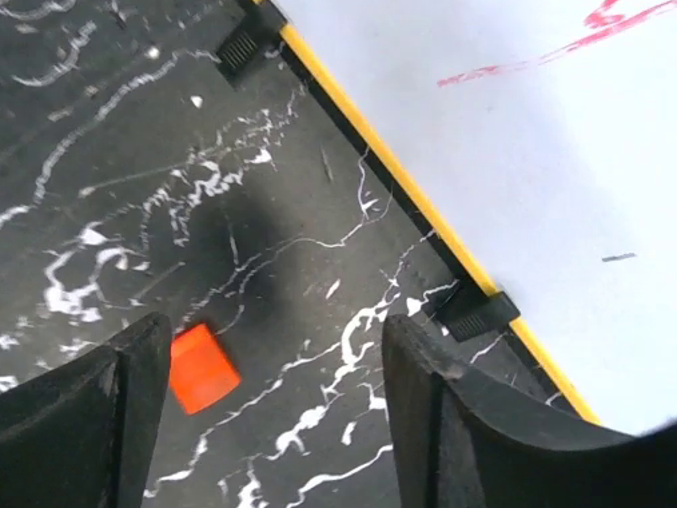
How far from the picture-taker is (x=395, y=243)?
27.0 cm

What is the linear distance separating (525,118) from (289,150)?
0.334ft

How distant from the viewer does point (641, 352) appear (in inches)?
9.14

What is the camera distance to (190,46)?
245 mm

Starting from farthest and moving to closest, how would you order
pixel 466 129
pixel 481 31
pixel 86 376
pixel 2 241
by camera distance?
pixel 2 241 > pixel 466 129 > pixel 481 31 > pixel 86 376

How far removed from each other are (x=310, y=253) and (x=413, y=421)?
0.162m

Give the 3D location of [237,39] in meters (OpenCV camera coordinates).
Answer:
(-0.039, -0.083, 0.221)

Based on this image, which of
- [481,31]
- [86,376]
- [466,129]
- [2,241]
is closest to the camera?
[86,376]

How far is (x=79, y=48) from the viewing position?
236 millimetres

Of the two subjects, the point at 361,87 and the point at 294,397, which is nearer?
the point at 361,87

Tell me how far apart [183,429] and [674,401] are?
206mm

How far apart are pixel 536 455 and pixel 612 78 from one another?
162 millimetres

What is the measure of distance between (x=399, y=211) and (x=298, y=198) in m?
0.047

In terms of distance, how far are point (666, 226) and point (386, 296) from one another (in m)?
0.117

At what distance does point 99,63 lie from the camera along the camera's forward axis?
238 mm

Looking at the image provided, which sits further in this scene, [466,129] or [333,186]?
[333,186]

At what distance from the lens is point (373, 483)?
0.911ft

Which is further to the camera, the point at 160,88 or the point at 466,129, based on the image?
the point at 160,88

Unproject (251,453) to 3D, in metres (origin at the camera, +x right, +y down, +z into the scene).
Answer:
(-0.040, 0.092, 0.265)

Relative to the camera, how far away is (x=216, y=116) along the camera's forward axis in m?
0.250

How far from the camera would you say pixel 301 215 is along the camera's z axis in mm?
260

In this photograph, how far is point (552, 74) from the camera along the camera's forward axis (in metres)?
0.190

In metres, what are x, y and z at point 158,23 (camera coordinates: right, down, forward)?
(-0.077, -0.098, 0.241)
